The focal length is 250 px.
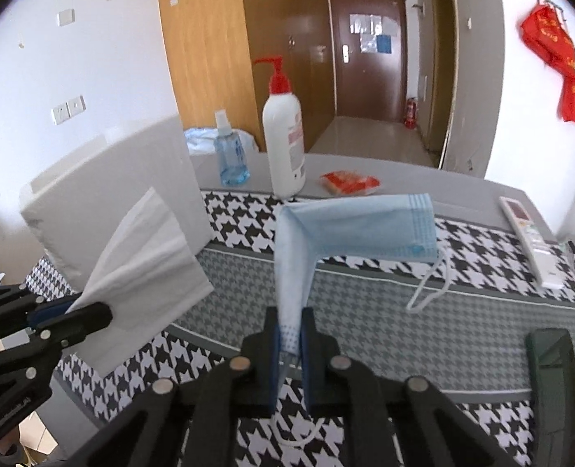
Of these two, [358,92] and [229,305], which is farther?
[358,92]

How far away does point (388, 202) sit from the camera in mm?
121

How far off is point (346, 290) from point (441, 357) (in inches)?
4.34

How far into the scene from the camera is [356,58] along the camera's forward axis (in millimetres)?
2817

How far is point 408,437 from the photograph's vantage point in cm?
4.9

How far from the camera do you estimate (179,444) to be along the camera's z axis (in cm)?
5.2

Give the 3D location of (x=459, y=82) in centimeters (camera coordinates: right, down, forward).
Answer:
(119.9, -109.0, 122.9)

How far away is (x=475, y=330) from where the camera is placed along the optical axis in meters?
0.17

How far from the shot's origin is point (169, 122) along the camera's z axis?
0.666ft

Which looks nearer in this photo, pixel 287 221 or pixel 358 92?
pixel 287 221

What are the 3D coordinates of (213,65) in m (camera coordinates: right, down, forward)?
(-0.428, -0.982, 1.185)

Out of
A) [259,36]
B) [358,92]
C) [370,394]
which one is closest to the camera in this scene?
[370,394]

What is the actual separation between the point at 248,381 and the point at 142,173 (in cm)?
19.9

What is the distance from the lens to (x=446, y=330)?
0.590 feet

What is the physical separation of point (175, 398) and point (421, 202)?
0.14 meters

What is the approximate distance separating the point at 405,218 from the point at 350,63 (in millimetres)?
3758

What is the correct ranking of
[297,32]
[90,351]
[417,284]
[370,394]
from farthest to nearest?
1. [297,32]
2. [417,284]
3. [90,351]
4. [370,394]

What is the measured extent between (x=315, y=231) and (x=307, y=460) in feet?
0.51

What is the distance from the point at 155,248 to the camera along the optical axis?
0.13m

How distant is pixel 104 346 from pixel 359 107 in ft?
12.75

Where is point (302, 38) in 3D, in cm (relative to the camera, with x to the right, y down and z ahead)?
(12.5, -173.9, 174.0)

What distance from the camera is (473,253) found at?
9.65 inches

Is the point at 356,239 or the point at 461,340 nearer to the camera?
the point at 356,239
